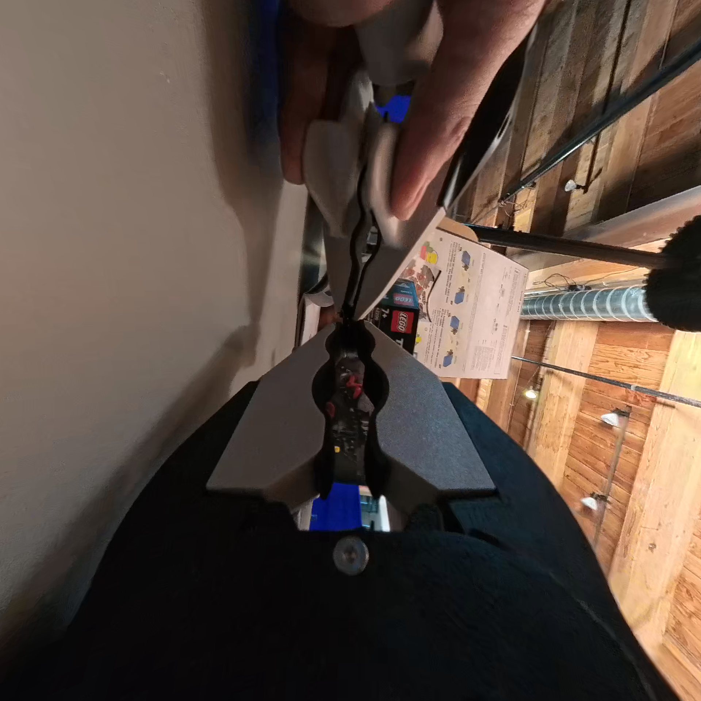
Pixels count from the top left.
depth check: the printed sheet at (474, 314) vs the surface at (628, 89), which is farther surface at (628, 89)
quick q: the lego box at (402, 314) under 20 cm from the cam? No.
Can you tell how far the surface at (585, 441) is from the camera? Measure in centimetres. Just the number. 317
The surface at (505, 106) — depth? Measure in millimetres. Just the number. 114
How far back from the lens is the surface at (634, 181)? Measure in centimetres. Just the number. 304
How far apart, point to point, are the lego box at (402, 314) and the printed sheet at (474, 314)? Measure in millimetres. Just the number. 304
